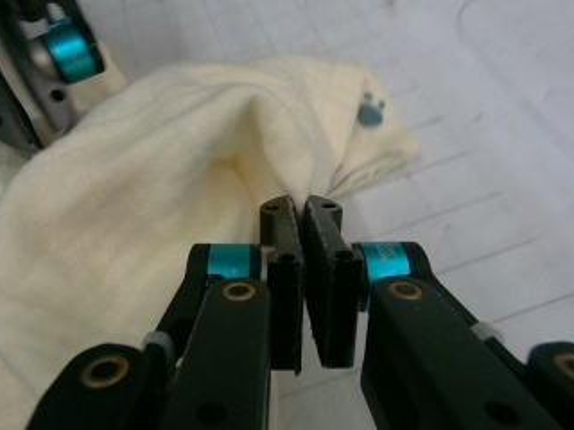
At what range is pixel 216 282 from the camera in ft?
0.254

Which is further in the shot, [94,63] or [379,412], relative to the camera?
[94,63]

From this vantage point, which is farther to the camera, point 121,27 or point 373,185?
point 121,27

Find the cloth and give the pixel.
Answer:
(146, 206)

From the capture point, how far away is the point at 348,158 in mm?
151

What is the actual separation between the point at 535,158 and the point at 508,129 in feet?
0.050

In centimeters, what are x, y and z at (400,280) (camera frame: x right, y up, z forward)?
(2.0, -1.2, 7.3)

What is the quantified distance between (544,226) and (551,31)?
0.099m

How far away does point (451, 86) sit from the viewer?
17.0 centimetres

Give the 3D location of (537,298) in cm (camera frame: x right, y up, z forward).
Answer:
(7.6, -2.5, 12.4)

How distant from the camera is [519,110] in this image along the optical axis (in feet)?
0.524

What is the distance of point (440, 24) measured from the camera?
19.0 cm

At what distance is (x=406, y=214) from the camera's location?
14.3 cm

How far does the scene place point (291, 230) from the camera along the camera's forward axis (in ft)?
0.294

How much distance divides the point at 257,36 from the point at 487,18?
10.9cm

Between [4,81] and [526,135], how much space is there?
17.4 cm

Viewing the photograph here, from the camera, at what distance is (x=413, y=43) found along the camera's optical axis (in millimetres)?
185
